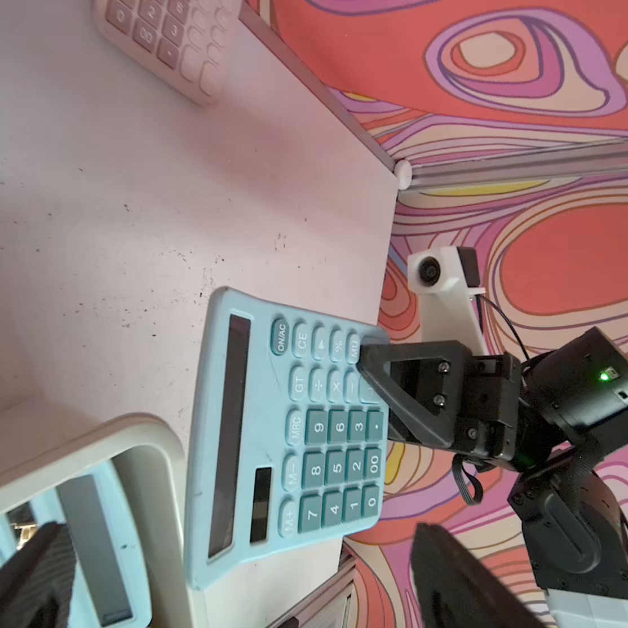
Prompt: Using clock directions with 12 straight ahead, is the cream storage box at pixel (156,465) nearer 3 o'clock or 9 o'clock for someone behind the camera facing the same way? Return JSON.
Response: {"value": "9 o'clock"}

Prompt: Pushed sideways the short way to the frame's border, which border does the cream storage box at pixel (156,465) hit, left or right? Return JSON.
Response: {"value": "left"}

